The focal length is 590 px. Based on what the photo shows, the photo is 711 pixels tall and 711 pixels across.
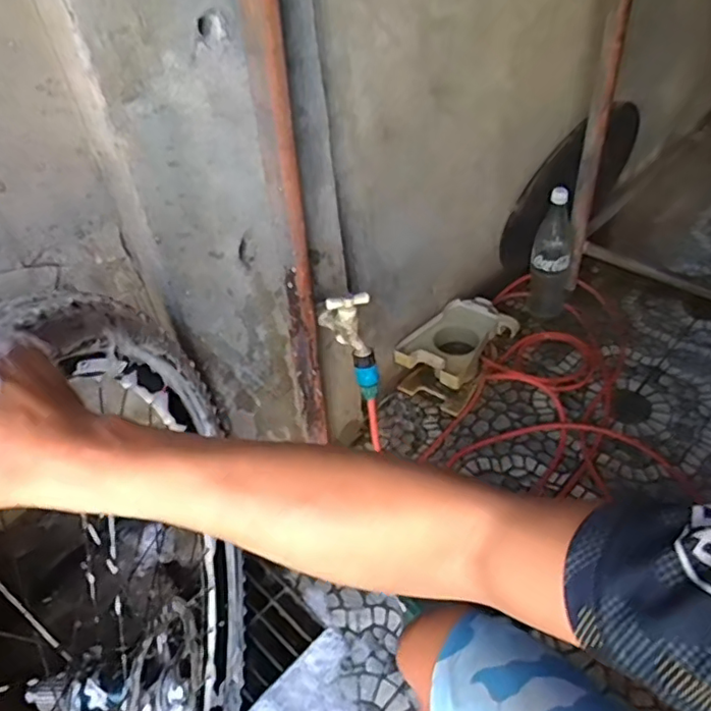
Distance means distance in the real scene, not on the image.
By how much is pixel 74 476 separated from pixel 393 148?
2.796ft

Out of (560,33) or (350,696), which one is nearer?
(350,696)

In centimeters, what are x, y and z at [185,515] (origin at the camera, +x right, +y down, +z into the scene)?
(-9.1, 8.6, 31.9)

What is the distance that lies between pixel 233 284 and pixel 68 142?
25.0cm

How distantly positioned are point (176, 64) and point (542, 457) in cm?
90.8

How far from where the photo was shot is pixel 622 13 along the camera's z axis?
40.82 inches

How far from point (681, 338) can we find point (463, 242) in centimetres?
53.8

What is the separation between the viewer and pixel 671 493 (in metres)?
1.070

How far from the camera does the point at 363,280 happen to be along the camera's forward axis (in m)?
1.099

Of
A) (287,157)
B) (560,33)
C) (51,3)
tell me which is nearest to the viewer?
(51,3)

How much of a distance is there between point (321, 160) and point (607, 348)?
2.751 ft

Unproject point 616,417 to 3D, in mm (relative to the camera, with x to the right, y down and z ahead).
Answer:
(521, 123, 1179)

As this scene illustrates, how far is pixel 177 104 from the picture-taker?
2.052ft

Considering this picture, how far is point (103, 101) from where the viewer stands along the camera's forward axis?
0.576 m

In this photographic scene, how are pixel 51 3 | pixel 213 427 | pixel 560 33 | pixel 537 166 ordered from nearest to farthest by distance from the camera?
pixel 51 3 < pixel 213 427 < pixel 560 33 < pixel 537 166

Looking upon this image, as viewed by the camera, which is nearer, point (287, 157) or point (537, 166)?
point (287, 157)

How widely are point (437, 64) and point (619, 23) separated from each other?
1.142 feet

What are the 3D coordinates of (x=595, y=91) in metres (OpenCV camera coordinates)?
(0.460, -0.506, 1.133)

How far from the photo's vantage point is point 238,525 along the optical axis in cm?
32.7

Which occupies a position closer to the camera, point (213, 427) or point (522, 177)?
point (213, 427)

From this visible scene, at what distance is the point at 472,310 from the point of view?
1308 mm

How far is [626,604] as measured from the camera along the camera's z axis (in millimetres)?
260

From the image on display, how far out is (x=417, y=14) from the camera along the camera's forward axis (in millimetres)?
934
